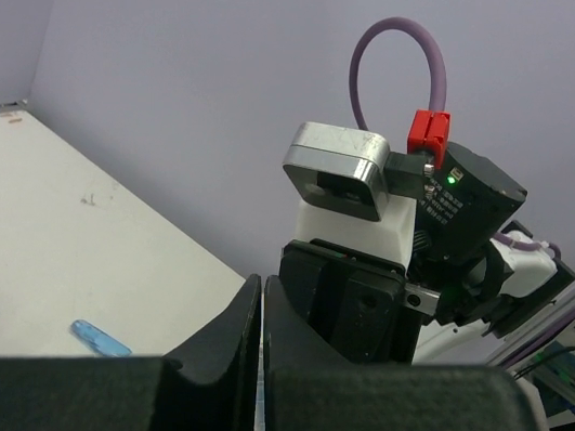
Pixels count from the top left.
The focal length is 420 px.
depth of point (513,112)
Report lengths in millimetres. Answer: About 612 millimetres.
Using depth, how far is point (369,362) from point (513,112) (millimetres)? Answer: Somewhere around 561 millimetres.
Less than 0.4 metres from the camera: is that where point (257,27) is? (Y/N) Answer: N
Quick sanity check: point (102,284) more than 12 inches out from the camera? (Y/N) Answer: Y
